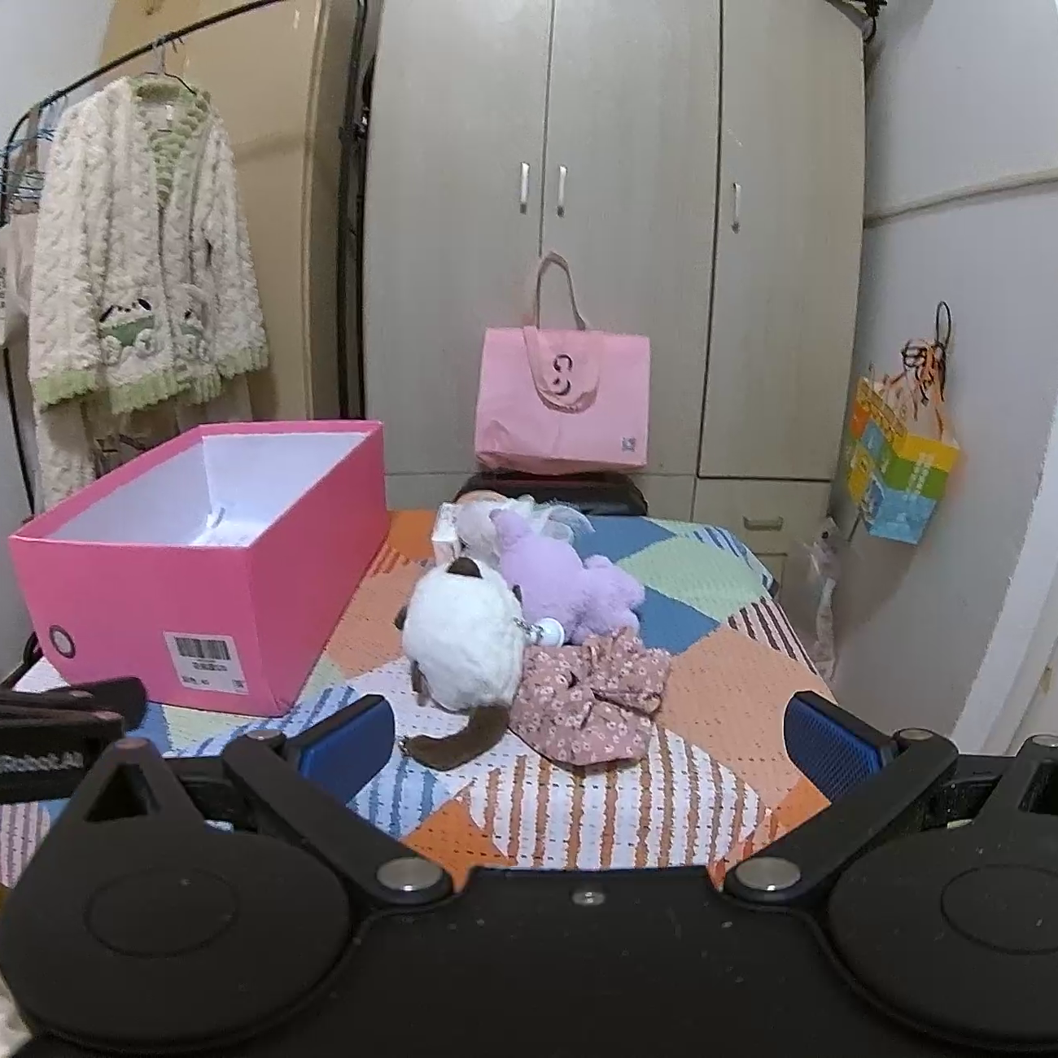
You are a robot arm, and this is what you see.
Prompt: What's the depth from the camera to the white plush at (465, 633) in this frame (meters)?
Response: 0.323

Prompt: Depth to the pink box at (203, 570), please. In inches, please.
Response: 10.7

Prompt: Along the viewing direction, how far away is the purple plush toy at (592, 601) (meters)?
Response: 0.405

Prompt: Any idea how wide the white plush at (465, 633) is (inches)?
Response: 2.8

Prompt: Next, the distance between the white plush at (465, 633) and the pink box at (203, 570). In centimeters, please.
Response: 14.8

